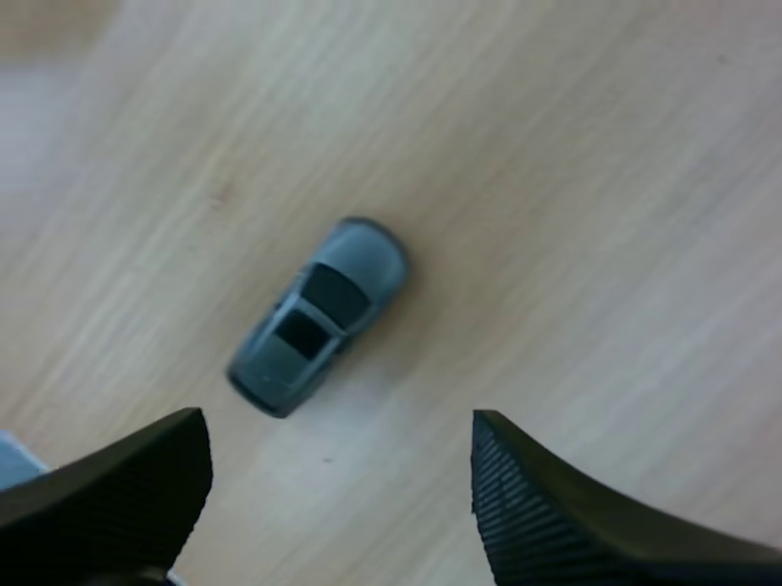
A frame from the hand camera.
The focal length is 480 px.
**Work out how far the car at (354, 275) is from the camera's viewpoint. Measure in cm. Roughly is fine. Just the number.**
14

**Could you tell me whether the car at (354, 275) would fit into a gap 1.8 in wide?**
Yep

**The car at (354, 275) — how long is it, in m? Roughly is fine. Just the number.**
0.07

